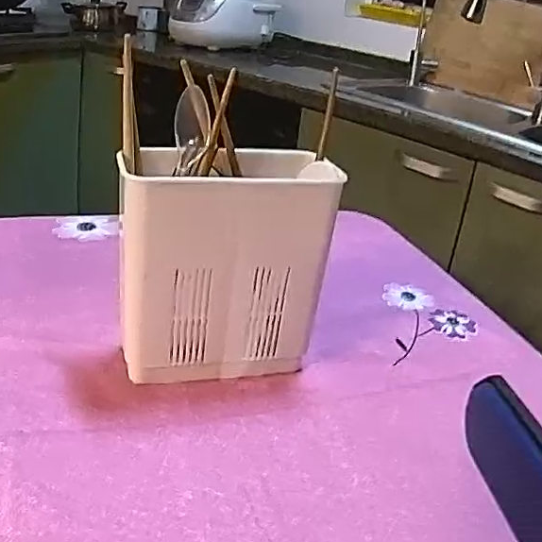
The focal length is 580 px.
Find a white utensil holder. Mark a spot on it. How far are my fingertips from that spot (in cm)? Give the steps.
Where the fingertips would meet: pixel (224, 374), depth ≈ 13.1 cm
White utensil holder: pixel (229, 265), depth ≈ 37.6 cm
Ahead = object depth - fingertip depth = 37.6 - 13.1 = 24.5 cm
Right of the fingertips ≈ 0.3 cm
Down from the fingertips ≈ -0.7 cm
Distance = √(ahead² + right² + down²) = √(24.5² + 0.3² + (-0.7)²) = 24.5 cm
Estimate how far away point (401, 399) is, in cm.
41.3
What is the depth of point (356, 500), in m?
0.32
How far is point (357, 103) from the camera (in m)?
1.11
